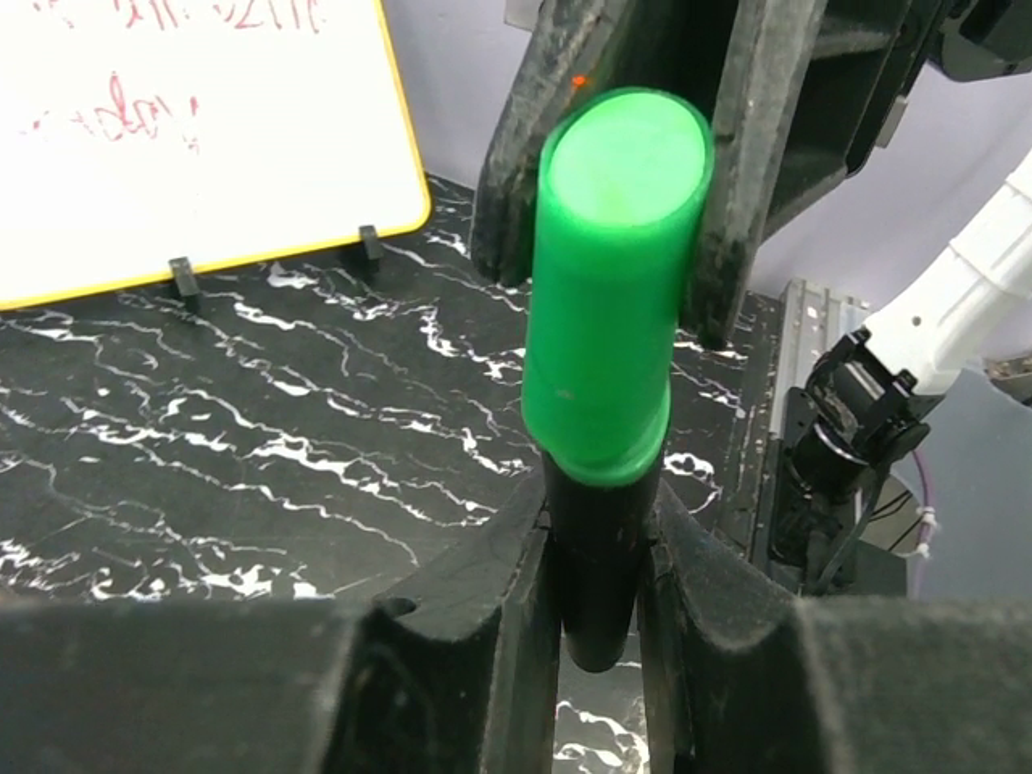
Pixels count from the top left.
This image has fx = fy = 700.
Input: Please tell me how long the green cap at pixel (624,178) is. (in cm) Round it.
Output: 4 centimeters
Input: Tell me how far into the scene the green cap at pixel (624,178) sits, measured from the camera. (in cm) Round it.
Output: 6 centimeters
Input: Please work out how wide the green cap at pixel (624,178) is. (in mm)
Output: 14 millimeters
